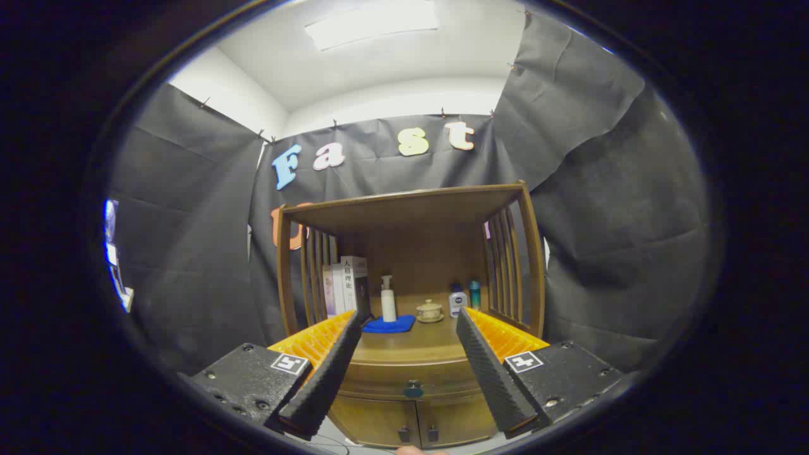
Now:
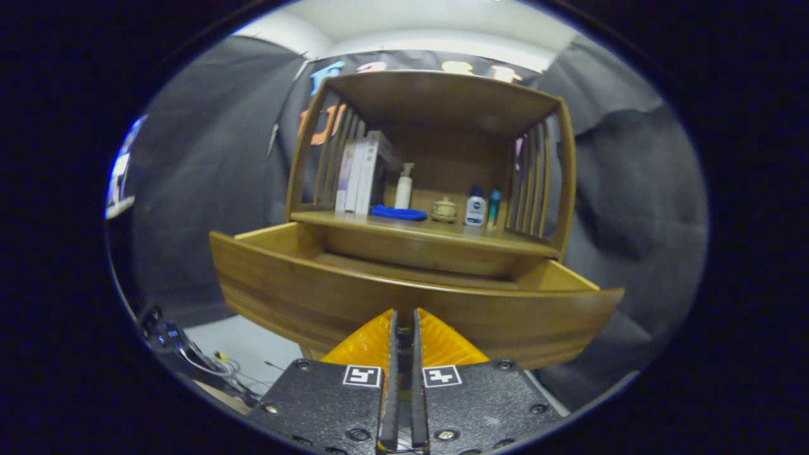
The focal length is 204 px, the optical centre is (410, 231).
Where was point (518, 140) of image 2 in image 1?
[486, 224]
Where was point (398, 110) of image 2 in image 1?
[363, 224]
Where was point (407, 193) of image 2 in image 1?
[391, 304]
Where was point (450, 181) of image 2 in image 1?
[428, 280]
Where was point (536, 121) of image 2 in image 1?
[500, 207]
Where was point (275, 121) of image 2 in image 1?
[247, 221]
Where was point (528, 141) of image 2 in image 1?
[495, 227]
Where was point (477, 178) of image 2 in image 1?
[453, 273]
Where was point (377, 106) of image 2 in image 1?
[343, 225]
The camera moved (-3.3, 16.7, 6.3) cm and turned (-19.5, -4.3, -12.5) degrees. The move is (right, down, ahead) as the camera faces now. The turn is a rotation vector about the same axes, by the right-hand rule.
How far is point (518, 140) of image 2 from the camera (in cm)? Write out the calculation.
Same point in image 1: (486, 224)
Lens distortion: too large to triangulate
Depth ≈ 55.2 cm
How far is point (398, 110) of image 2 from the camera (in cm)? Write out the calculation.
Same point in image 1: (363, 224)
Lens distortion: too large to triangulate
Depth ≈ 50.7 cm
